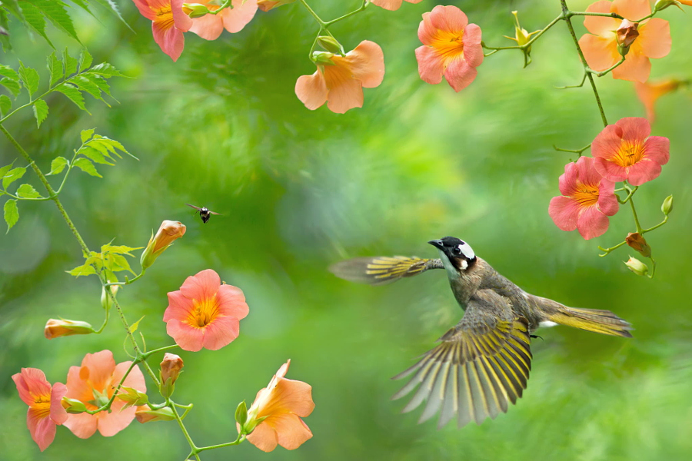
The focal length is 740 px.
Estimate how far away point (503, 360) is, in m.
0.572
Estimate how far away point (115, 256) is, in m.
0.459
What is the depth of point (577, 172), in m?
0.471
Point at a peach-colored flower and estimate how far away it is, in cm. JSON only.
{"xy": [342, 78], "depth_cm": 51.7}
